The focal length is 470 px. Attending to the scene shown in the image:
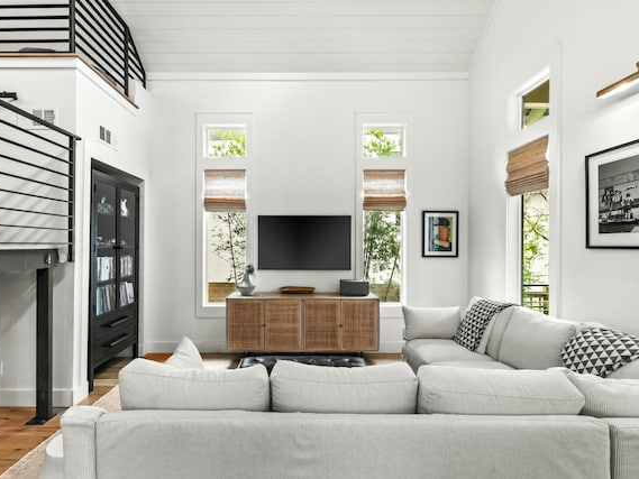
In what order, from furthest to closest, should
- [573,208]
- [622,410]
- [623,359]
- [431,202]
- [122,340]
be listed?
[431,202], [122,340], [573,208], [623,359], [622,410]

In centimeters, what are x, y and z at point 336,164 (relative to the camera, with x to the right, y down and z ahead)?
(21, -93, 578)

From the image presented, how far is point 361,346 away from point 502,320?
1.87 metres

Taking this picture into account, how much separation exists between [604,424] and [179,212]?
16.3 ft

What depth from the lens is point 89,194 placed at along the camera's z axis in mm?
4016

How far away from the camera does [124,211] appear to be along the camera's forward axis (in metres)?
4.98

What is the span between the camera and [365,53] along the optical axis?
556 cm

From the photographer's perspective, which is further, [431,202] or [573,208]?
[431,202]

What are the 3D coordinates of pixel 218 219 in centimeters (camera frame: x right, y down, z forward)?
(-127, -25, 585)

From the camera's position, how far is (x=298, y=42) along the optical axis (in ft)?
17.7

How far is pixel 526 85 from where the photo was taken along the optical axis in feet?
14.7

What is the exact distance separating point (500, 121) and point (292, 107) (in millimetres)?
2396

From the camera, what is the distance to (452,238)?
5.84 meters

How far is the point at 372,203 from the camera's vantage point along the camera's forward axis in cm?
579

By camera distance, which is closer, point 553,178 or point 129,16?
point 553,178

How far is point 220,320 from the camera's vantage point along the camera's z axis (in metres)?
5.75

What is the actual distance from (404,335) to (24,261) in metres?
3.24

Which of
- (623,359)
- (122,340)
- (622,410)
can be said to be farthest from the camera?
(122,340)

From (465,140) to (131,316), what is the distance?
14.8 ft

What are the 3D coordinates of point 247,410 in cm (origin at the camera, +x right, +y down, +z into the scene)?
(-27, 65, 177)

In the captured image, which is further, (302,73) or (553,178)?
(302,73)

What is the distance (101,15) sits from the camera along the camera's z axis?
456 centimetres

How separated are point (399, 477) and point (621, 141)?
8.78 ft
